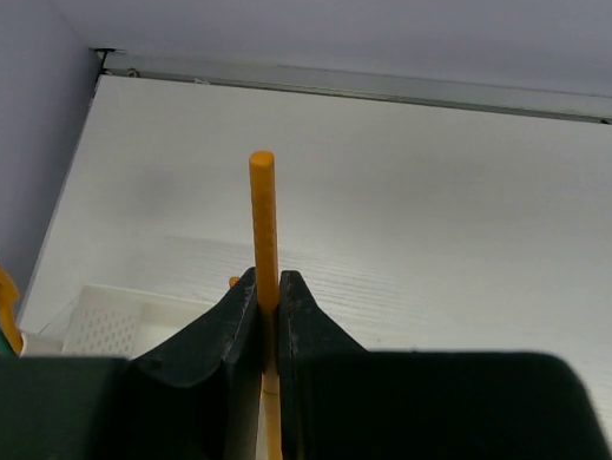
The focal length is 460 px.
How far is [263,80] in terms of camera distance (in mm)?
450

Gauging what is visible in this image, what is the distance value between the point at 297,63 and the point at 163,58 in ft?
0.47

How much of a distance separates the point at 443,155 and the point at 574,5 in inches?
5.53

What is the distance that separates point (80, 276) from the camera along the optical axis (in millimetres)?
408

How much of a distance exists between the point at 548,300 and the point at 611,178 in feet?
0.39

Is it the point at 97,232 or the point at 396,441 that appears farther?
the point at 97,232

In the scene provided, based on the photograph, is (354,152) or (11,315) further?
(354,152)

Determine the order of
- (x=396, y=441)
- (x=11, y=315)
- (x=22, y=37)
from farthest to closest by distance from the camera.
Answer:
(x=22, y=37) → (x=11, y=315) → (x=396, y=441)

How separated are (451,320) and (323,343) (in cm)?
30.4

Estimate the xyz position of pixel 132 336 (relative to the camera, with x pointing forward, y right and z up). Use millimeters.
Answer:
(371, -141, -87)

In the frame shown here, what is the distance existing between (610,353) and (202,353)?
367 millimetres

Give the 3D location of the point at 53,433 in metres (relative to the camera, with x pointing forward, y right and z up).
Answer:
(0.032, -0.018, -0.015)

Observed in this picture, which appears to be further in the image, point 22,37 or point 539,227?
point 22,37

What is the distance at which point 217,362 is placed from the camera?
77 millimetres

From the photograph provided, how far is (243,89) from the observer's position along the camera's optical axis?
0.45 m

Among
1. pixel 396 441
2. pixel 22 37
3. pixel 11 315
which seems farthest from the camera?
pixel 22 37

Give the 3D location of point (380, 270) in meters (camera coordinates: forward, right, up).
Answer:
(0.382, 0.061, -0.033)

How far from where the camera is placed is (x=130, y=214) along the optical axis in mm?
421

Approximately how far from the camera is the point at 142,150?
440mm

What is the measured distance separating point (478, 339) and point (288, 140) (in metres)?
0.23

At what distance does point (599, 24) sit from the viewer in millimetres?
340

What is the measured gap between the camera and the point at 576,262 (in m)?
0.37

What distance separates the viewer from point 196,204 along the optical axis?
41.7cm
